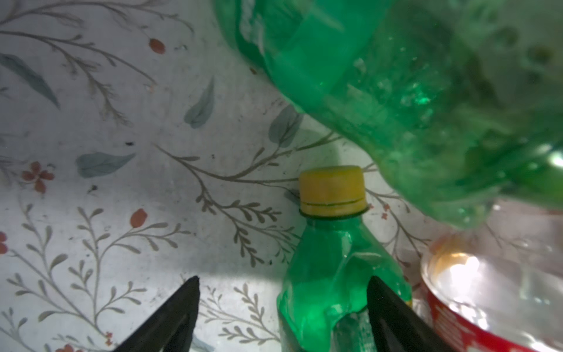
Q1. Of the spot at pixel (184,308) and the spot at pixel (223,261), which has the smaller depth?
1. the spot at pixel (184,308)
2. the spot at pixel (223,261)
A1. 1.

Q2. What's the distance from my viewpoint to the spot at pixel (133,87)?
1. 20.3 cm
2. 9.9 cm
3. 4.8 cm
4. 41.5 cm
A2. 2.

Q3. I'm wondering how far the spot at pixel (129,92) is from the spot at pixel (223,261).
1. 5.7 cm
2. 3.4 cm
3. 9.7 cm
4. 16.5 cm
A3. 3.

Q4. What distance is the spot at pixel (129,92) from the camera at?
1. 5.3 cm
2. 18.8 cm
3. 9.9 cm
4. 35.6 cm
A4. 3.

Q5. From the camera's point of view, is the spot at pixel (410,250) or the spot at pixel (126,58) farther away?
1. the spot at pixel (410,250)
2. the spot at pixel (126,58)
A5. 1.

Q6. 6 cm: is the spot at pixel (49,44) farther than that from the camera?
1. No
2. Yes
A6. 2.

